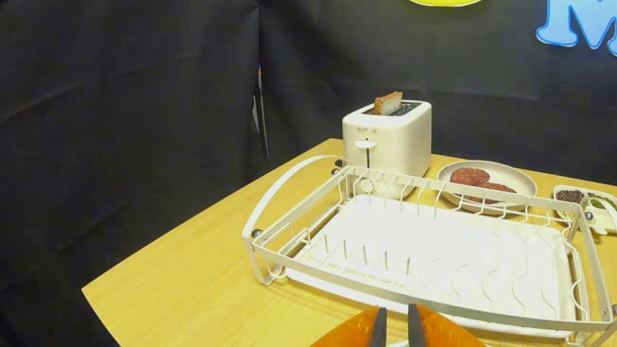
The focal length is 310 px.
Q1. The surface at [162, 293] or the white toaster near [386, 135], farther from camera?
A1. the white toaster near [386, 135]

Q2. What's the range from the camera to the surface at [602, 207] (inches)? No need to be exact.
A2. 15in

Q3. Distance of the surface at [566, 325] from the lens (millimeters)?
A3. 169mm

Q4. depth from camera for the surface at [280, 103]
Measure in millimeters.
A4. 1046mm

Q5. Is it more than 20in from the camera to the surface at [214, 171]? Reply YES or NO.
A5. YES

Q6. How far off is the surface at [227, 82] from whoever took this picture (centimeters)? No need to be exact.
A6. 93cm

